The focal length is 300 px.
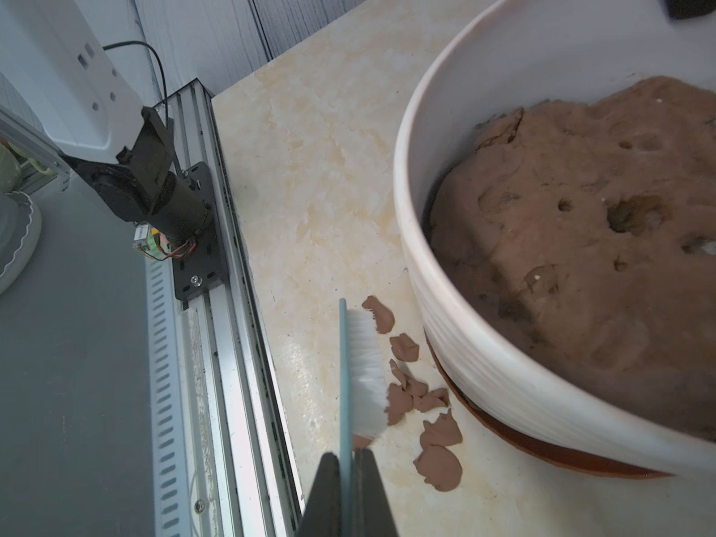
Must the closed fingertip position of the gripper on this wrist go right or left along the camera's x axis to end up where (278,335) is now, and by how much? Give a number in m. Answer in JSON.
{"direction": "left", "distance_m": 0.079}

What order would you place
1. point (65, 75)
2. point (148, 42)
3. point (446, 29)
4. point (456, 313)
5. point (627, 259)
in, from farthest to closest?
point (148, 42)
point (446, 29)
point (65, 75)
point (627, 259)
point (456, 313)

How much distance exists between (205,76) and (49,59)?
38.7 centimetres

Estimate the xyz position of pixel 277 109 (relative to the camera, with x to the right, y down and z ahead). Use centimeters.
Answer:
(-12.3, -22.0, 45.2)

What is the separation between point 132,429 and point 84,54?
32.8 cm

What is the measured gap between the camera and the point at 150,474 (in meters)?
0.281

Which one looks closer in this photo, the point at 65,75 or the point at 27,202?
the point at 65,75

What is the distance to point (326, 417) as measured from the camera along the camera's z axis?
0.861 feet

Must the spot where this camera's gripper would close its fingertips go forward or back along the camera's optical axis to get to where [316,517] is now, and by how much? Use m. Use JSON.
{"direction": "back", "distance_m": 0.029}

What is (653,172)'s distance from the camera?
155 mm

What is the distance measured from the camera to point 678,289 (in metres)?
0.131

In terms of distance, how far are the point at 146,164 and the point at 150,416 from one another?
248 mm

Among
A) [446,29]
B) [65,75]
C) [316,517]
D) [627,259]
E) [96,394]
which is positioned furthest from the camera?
[446,29]

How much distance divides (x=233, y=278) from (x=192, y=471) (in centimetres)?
18.8

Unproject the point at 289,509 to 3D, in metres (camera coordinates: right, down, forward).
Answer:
(-0.058, 0.189, 0.241)

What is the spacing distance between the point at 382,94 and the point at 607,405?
398 mm

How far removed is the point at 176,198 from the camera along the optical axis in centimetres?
33.8

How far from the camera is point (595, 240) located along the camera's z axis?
0.482 ft

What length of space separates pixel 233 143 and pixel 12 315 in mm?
424

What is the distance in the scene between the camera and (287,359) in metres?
0.293

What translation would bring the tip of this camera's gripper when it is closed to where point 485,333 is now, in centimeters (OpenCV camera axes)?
(4.6, -3.5, 0.7)

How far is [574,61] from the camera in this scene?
184 mm

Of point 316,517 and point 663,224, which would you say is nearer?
point 316,517

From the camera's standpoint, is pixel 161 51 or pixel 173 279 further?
pixel 161 51

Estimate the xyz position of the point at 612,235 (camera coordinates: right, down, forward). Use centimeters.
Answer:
(11.6, -1.4, 14.6)

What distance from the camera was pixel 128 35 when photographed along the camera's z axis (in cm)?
48.3

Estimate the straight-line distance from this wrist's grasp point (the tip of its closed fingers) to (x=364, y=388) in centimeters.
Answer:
2.0
